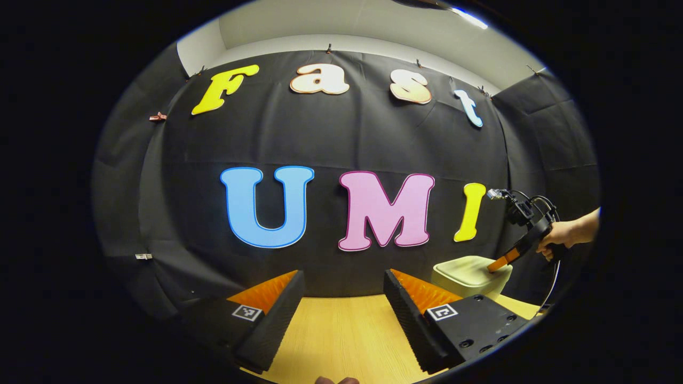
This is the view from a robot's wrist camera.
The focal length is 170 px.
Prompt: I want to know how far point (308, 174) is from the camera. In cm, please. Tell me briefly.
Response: Looks like 52.8 cm.

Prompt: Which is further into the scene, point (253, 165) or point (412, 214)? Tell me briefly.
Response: Point (412, 214) is farther.

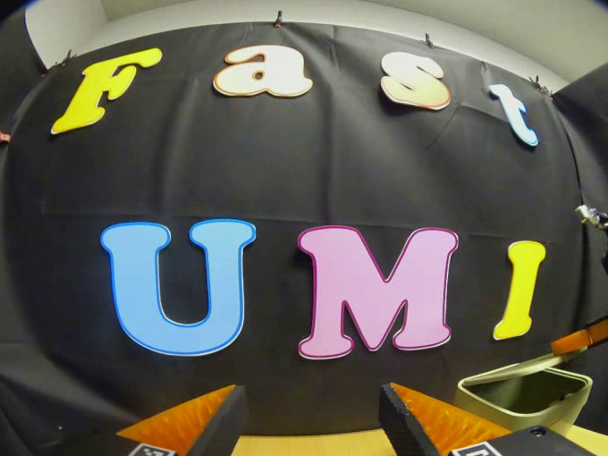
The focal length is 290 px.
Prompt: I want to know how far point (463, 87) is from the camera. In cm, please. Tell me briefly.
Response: Looks like 66.1 cm.

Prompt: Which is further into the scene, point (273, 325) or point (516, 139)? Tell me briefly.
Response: Point (516, 139) is farther.

